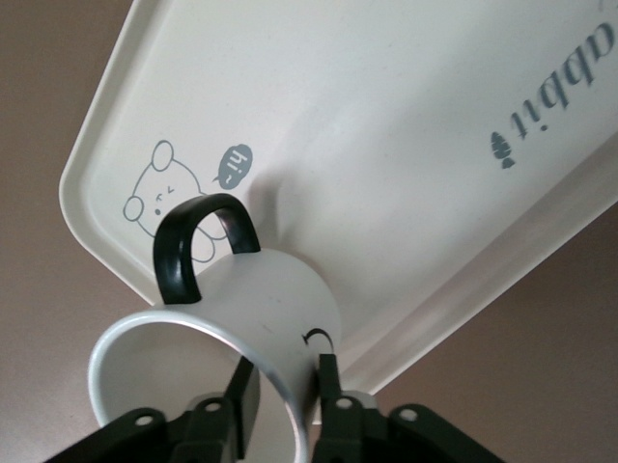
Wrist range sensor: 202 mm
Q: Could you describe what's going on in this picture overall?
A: A black gripper is at the rim of a mug, which is tilted so that its open end faces the camera. Behind it is a pale tray with a cartoon animal and some lettering printed on it, all on a plain brownish surface.
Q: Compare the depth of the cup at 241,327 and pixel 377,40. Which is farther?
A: pixel 377,40
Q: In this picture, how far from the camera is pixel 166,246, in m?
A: 0.137 meters
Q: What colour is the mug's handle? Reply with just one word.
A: Black
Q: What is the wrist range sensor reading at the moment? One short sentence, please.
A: The wrist range sensor reads 202 mm.
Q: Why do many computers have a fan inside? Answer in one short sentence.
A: A fan moves air through the computer to keep its parts from overheating.
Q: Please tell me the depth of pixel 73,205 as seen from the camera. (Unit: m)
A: 0.231 meters
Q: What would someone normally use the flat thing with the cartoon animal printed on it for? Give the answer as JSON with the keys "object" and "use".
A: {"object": "tray", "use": "carrying or holding items such as food and drinks"}
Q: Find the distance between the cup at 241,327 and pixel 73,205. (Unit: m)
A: 0.166 meters
